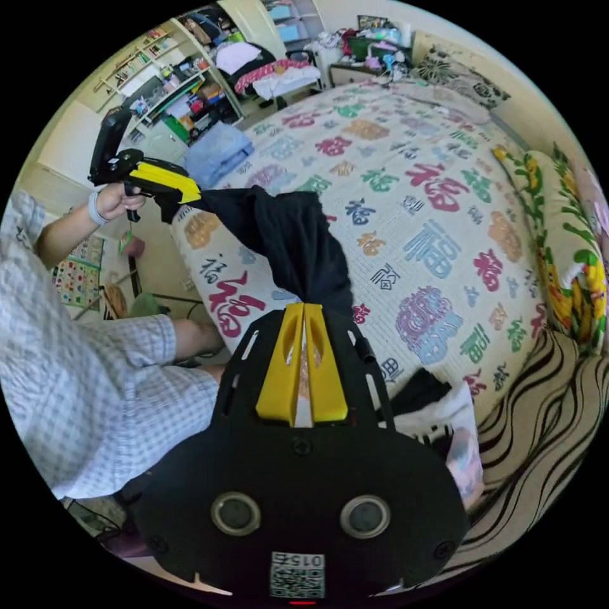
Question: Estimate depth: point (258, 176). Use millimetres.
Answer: 573 millimetres.

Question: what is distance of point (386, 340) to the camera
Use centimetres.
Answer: 42.2 centimetres.

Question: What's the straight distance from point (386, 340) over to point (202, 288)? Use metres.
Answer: 0.606 metres.

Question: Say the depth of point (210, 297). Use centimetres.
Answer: 55.5 centimetres.

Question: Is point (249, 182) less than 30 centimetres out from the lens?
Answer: No.

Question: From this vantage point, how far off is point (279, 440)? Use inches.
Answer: 1.8 inches.

